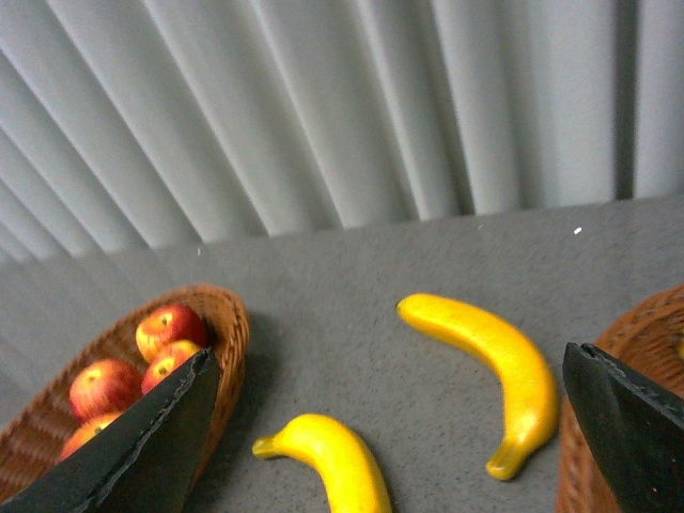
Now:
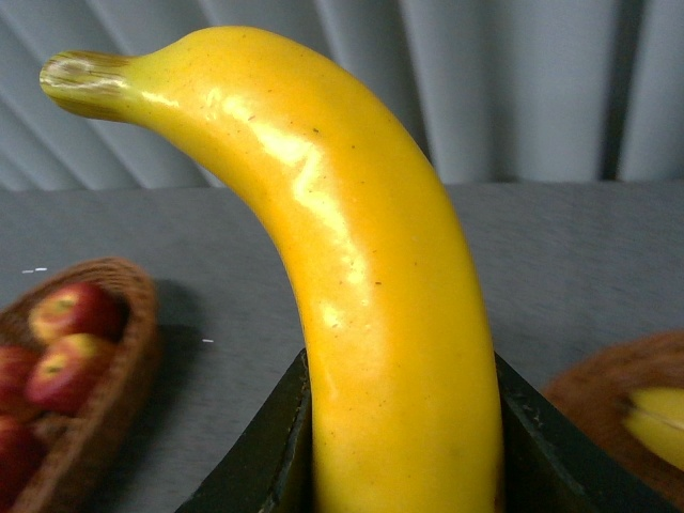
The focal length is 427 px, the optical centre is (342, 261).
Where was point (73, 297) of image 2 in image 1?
[170, 315]
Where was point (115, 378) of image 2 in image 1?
[222, 372]
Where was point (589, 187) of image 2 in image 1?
[610, 205]
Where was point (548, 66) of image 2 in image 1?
[565, 110]
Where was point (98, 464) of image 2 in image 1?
[208, 450]
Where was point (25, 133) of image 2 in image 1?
[102, 198]
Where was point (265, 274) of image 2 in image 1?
[332, 296]
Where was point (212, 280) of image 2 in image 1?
[282, 306]
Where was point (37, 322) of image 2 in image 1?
[141, 335]
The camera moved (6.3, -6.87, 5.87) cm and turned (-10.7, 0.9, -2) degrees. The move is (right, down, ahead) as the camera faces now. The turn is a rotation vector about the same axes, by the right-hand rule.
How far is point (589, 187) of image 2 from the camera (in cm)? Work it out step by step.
Match in image 1: (610, 205)
Lens distortion: small
Without the rotation = (610, 205) rotated by (10.7, -0.9, 2) degrees = (615, 132)
Shift in y = 132 - 187 = -55 px
Pixels from centre = 132 - 261 = -129 px
Depth = (focal length * move down - pixels from centre * move ahead) / shift = (427 * (-6.87) - (-129) * 5.87) / (-55) = (-2933.49 - (-757.23)) / (-55) = -2176.26 / (-55) = 39.6 cm
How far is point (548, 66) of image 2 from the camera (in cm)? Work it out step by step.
Match in image 1: (565, 110)
Lens distortion: small
Without the rotation = (565, 110) rotated by (10.7, -0.9, 2) degrees = (583, 23)
Shift in y = 23 - 66 = -43 px
Pixels from centre = 23 - 261 = -238 px
Depth = (focal length * move down - pixels from centre * move ahead) / shift = (427 * (-6.87) - (-238) * 5.87) / (-43) = (-2933.49 - (-1397.06)) / (-43) = -1536.43 / (-43) = 35.7 cm
